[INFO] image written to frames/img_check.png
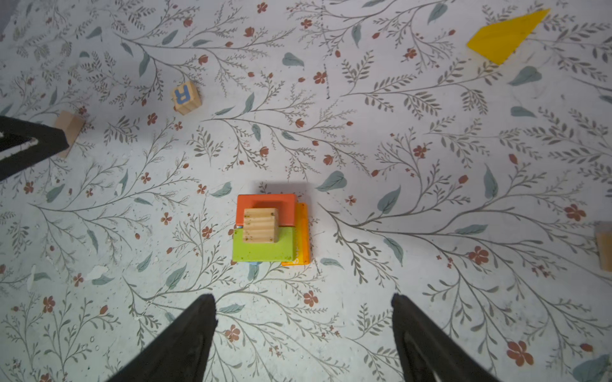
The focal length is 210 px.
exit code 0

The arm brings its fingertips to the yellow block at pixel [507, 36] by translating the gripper 20.3 centimeters to the right, 11.7 centimeters up and 18.5 centimeters forward.
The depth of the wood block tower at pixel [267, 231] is 19.2 centimeters.
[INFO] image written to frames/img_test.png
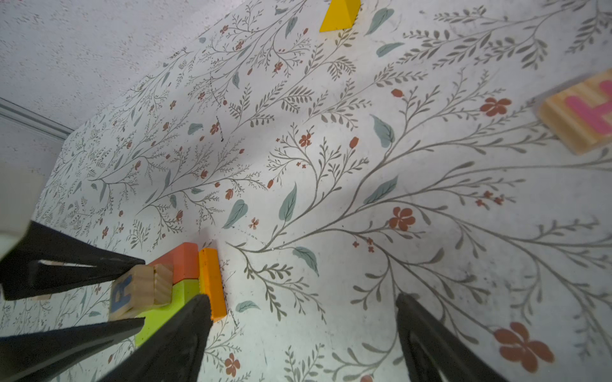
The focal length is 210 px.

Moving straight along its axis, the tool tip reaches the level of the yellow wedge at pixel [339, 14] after 20.5 centimeters.
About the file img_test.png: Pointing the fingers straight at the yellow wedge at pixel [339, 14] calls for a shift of 3.9 centimeters to the right and 13.6 centimeters up.
